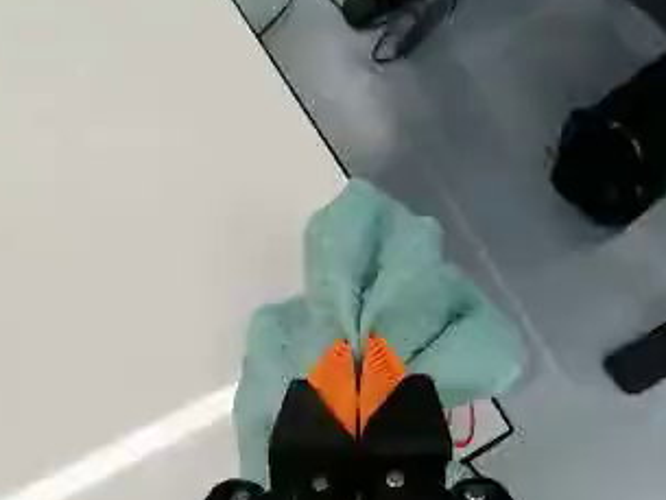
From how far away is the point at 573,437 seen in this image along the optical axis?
0.966m

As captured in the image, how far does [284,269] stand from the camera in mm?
339

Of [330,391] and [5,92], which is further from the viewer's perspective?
[5,92]

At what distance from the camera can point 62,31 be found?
1.465 ft

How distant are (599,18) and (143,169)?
4.507 feet

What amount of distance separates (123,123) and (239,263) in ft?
0.497

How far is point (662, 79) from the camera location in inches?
37.88

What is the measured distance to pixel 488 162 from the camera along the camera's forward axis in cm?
121.9

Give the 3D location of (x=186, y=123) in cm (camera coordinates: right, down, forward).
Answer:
(-10.8, -9.3, 39.5)

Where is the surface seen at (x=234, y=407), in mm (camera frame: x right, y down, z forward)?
(-52, 84, 277)

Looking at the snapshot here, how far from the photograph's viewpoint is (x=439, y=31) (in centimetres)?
138.6

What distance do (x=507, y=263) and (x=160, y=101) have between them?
887 mm

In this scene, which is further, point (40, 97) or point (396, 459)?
point (40, 97)

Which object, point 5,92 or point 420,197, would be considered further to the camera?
point 420,197

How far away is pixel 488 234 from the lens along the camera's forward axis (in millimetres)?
1148

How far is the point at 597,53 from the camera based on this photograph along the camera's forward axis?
1.300 metres

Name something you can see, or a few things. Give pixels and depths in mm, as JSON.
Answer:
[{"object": "towel", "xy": [387, 274], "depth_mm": 208}]

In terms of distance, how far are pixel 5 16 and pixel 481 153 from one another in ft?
3.255
